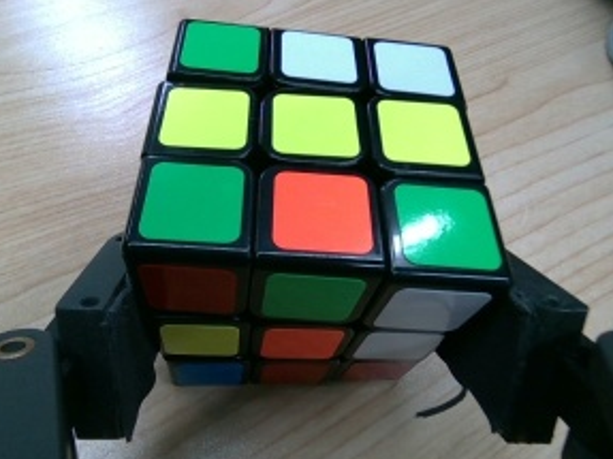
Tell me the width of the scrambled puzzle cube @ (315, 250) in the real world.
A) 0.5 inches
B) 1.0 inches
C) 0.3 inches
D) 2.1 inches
D) 2.1 inches

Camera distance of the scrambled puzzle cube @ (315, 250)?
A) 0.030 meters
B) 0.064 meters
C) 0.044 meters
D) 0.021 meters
B) 0.064 meters

